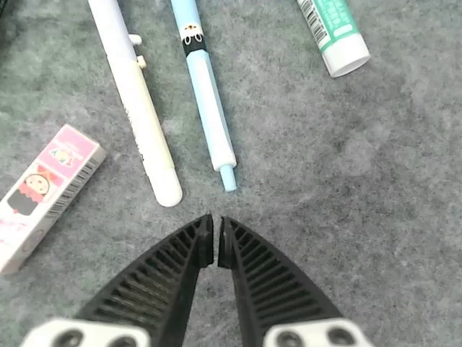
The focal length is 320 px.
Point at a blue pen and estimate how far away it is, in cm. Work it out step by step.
Pixel: (201, 69)
Endpoints: (195, 97), (217, 91)
Apparent span = √((217 - 195)² + (97 - 91)²) = 23 px
Actual span ≈ 1.0 cm
Distance from the camera = focal length · actual span / apparent span = 320 · 1.0 / 23 = 13.9 cm
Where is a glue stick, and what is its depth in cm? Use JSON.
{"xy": [333, 25], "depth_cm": 15.2}
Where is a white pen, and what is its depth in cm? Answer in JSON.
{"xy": [125, 65], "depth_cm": 14.0}
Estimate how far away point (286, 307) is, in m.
0.083
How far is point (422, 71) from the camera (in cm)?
17.4
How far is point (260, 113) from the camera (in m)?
0.157
